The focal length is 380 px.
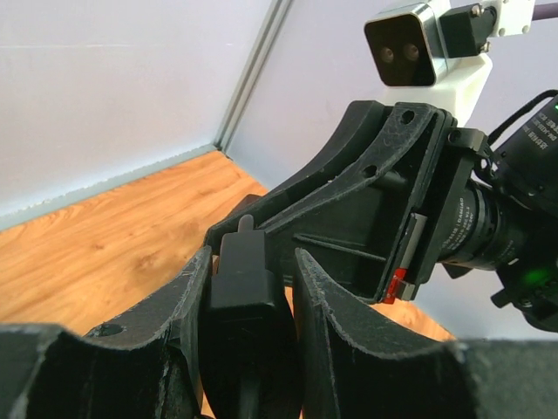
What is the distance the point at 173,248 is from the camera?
1.904 feet

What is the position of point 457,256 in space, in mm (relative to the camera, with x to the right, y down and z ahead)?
(100, 26, 217)

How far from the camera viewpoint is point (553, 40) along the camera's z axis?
23.68 inches

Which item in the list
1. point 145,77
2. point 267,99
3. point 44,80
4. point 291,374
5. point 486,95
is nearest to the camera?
point 291,374

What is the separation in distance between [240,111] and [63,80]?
45.2 cm

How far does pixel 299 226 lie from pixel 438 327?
67.2cm

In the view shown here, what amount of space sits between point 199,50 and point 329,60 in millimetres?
313

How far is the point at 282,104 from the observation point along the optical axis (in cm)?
87.3

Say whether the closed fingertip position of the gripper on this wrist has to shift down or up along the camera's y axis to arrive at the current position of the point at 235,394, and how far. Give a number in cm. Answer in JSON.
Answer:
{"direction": "down", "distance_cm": 3.2}

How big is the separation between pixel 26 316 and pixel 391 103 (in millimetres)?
436

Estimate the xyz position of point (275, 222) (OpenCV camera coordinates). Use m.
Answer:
(-0.002, 0.006, 0.183)

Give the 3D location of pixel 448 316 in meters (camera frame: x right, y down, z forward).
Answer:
(0.365, 0.231, 0.828)

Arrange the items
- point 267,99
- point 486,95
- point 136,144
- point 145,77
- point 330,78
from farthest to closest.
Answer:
point 267,99 → point 330,78 → point 486,95 → point 136,144 → point 145,77

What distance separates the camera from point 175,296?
0.093 metres

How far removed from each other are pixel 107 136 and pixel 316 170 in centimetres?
43.8

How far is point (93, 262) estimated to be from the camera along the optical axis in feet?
1.629

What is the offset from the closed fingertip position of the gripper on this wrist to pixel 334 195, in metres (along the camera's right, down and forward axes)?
(0.037, -0.025, 0.038)

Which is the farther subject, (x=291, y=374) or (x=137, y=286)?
(x=137, y=286)

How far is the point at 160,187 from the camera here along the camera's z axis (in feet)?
2.197

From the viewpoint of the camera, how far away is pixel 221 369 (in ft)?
0.332

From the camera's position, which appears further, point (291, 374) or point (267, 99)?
point (267, 99)

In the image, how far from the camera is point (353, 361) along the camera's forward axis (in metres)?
0.062

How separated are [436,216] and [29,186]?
1.653 ft

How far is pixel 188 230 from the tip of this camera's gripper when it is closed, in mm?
495

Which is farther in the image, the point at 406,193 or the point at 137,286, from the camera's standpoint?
the point at 137,286

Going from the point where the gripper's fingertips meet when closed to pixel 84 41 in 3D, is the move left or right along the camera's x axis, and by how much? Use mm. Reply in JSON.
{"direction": "left", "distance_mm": 211}

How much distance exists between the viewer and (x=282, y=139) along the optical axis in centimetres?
90.0
